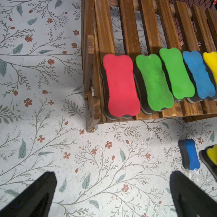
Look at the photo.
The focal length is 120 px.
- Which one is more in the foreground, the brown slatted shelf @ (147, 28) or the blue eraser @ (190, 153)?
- The brown slatted shelf
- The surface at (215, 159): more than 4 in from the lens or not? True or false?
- True
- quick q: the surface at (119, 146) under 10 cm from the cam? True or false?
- False
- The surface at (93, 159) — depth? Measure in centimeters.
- 26.9 cm
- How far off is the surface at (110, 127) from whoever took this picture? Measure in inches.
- 11.6 in
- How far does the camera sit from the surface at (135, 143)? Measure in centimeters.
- 30.0 cm
